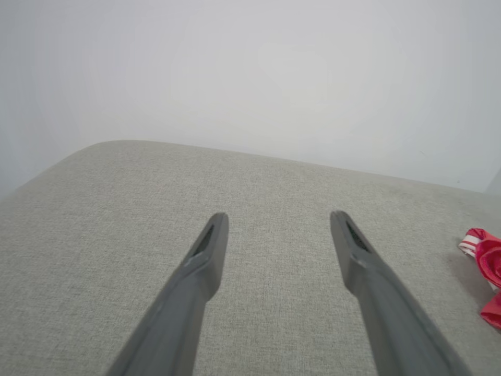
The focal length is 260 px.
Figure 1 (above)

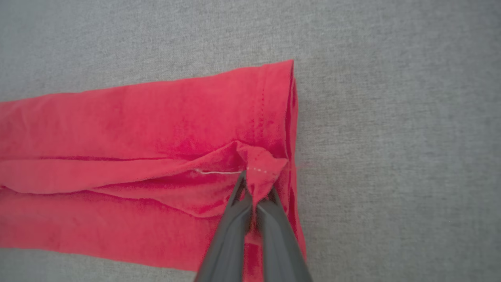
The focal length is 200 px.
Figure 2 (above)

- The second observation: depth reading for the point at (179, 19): 14.5 cm
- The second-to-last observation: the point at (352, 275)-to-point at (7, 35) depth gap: 50.8 cm
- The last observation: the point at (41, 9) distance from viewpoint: 19.4 cm
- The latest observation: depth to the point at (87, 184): 12.3 cm
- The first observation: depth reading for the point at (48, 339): 20.2 cm
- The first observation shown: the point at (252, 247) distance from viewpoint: 28.3 cm
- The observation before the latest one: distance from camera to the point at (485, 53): 52.0 cm
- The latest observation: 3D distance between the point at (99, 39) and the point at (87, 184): 12.0 cm
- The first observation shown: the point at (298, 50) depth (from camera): 55.6 cm
